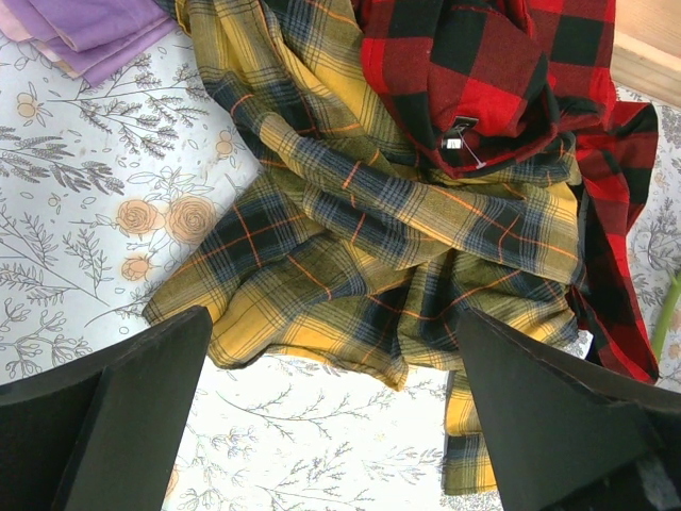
Input: Is it pixel (x=215, y=92) or pixel (x=125, y=424) that's farther from the camera?
Output: Pixel (x=215, y=92), it's more distant.
Input: Is pixel (x=49, y=374) more in the foreground than pixel (x=364, y=316)?
Output: Yes.
Input: What distance separates pixel (x=432, y=487) from the camera? Roughly is fine.
Output: Roughly 39 centimetres.
Input: What is the depth value of pixel (x=664, y=180)? Roughly is fine.
Output: 51 centimetres or so.
Input: Between pixel (x=664, y=180) and pixel (x=432, y=487), how far is it? Roughly is fine.
Output: Around 46 centimetres.
Input: distance from camera to pixel (x=514, y=137)? Roughly is fine.
Output: 30 centimetres or so.
Input: Could you tell me how far apart pixel (x=215, y=92) and pixel (x=364, y=316) really are? Roughly is fine.
Output: Around 21 centimetres.
Input: If you stretched a string from pixel (x=125, y=424) straight to pixel (x=514, y=137), how long would it be? Roughly is fine.
Output: It comes to 30 centimetres.
